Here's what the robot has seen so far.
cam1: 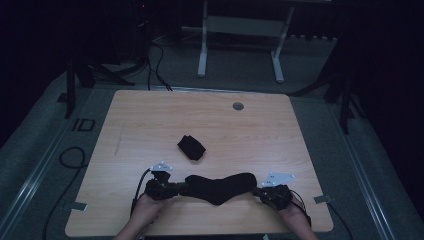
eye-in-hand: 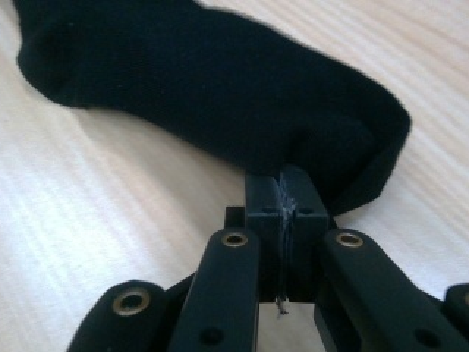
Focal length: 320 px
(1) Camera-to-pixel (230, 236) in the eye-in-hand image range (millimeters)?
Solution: 73
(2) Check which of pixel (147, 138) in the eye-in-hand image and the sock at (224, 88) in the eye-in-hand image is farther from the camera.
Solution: pixel (147, 138) in the eye-in-hand image
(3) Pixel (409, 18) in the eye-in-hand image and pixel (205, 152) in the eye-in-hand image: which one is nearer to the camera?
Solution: pixel (205, 152) in the eye-in-hand image
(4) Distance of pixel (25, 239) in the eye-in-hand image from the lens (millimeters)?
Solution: 121
